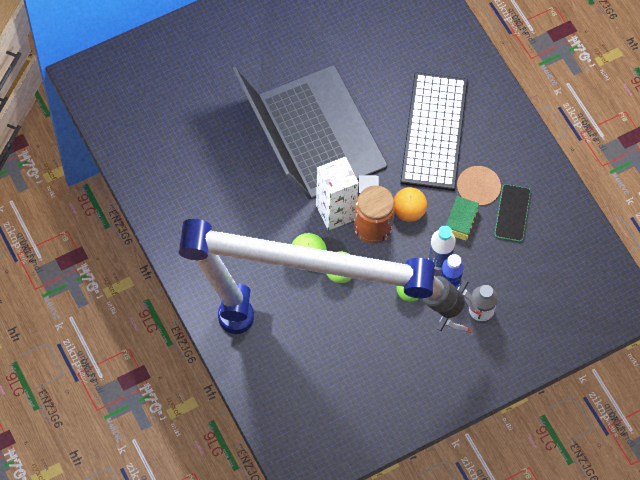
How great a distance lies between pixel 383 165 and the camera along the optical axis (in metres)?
4.488

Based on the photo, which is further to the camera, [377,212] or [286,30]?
[286,30]

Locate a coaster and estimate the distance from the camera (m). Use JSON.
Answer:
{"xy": [479, 185], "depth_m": 4.480}

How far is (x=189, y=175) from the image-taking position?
4480 millimetres

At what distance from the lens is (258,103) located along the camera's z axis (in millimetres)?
4436

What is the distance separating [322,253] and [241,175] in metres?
0.573

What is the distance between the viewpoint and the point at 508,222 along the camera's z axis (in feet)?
14.555

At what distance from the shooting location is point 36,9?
171.74 inches

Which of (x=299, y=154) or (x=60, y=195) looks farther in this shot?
(x=60, y=195)

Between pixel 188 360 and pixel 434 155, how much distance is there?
944mm

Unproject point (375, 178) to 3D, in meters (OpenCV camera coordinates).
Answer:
(0.130, -0.144, 4.435)

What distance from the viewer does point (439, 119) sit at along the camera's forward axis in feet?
14.894

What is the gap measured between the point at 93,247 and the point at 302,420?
44.09 inches

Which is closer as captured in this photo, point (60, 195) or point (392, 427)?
point (392, 427)

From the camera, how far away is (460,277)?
4326mm

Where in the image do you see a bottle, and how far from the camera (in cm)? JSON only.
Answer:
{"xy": [453, 270], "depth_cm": 428.7}

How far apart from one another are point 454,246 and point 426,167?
0.854ft

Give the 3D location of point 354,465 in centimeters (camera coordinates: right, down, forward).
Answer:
(7.7, 50.0, 419.1)

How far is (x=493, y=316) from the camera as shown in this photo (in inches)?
171.08
